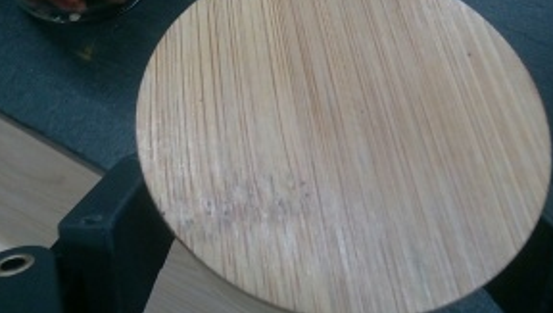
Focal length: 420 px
What is the distance between the camera and point (300,108)?
=> 6.8 cm.
What is the distance between the camera and point (525,133)?
=> 6.8 cm.
What is the distance between the camera and point (463,112)?
=> 7.0 cm.
What is the distance between the camera and point (346,217)?
=> 6.1 cm.
What is the distance between the camera and point (384,191)?
=> 6.3 cm.
What is the distance between the camera and point (143,22)?
=> 17.4 cm.
In this picture, how far from the camera is point (381,227)?
=> 6.1 cm.
dist point (463,112) to point (525,133)?
=> 1.0 cm.
